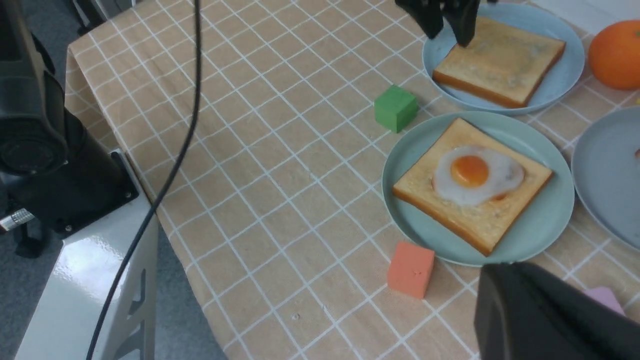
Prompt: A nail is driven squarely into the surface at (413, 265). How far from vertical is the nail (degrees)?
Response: 3 deg

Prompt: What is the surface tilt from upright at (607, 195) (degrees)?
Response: 88 deg

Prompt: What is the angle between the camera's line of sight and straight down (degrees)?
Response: 36 deg

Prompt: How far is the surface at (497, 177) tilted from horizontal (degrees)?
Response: 3 deg

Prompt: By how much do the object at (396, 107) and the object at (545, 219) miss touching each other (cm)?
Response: 1.8 cm

